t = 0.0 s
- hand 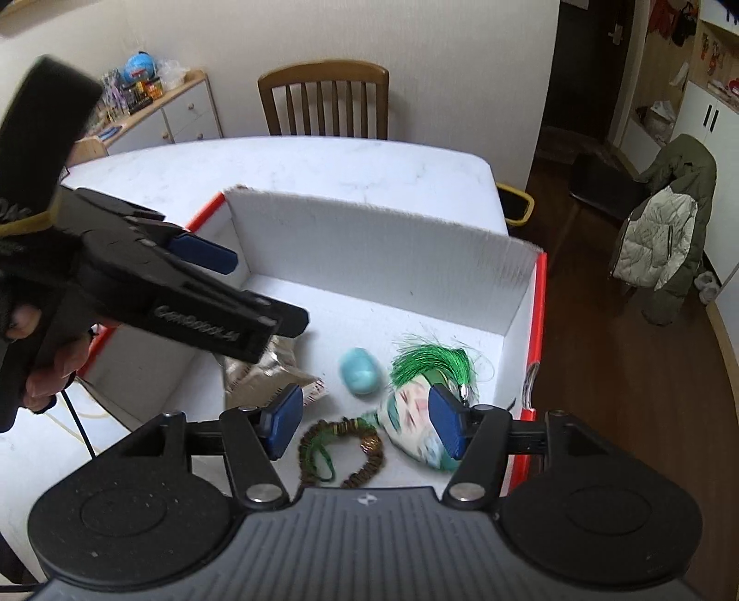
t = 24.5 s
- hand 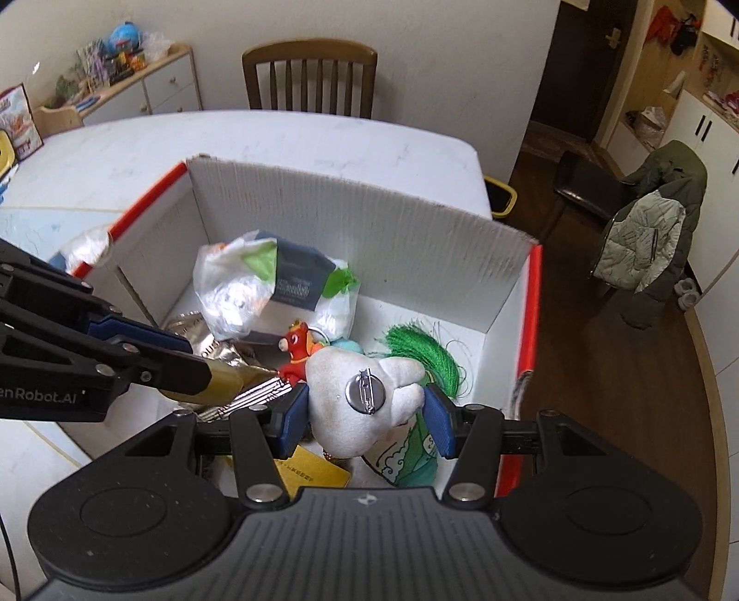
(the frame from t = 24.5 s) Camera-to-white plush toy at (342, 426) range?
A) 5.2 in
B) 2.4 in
A)
